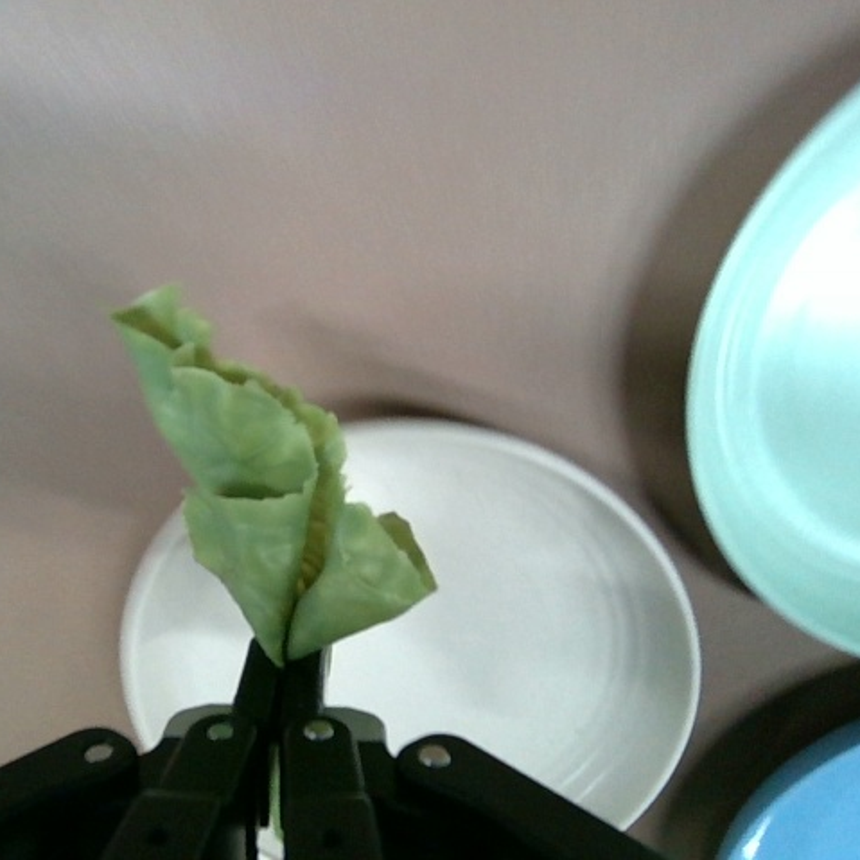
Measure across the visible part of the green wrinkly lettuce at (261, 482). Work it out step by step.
Actual span ≈ 7.8 cm
Endpoints: (138, 300), (361, 630)
Apparent span = √((361 - 138)² + (630 - 300)²) = 398 px
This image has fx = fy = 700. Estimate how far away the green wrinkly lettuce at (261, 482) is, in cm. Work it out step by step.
Distance from the camera = focal length · actual span / apparent span = 700 · 7.8 / 398 = 13.7 cm
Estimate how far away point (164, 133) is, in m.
0.214
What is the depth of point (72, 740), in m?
0.112
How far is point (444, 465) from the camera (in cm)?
22.4
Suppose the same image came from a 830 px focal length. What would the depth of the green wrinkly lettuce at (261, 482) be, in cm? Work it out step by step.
Distance from the camera = focal length · actual span / apparent span = 830 · 7.8 / 398 = 16.3 cm
